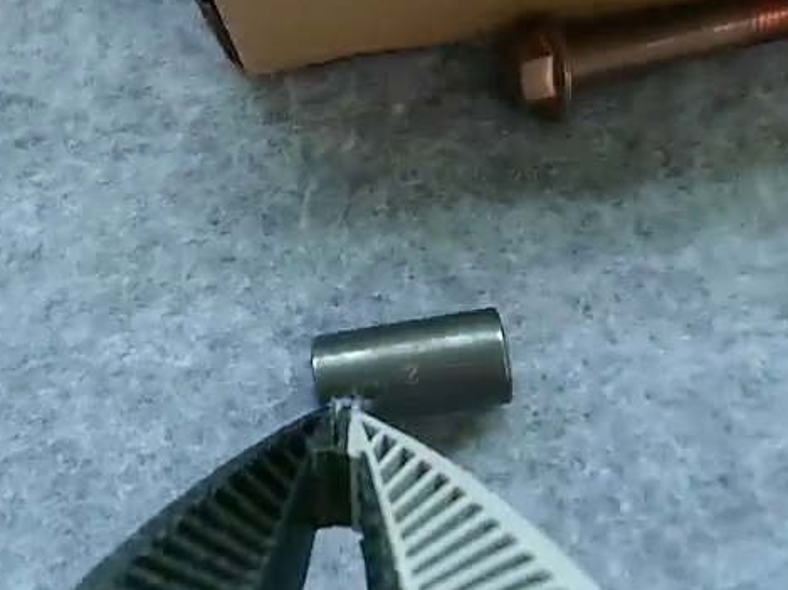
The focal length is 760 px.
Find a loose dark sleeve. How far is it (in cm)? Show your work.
Location: (412, 365)
Edges: (313, 384), (506, 354)
Size in the image = √((506 − 313)² + (384 − 354)²) = 195 px
Actual size ≈ 3.4 cm
Distance from the camera = focal length × actual size ÷ size in the image = 760 × 3.4 ÷ 195 = 13.3 cm
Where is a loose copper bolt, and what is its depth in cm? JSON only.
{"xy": [679, 32], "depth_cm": 14.9}
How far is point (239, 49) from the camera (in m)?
0.152
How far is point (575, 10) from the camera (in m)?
0.151
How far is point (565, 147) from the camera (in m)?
0.154
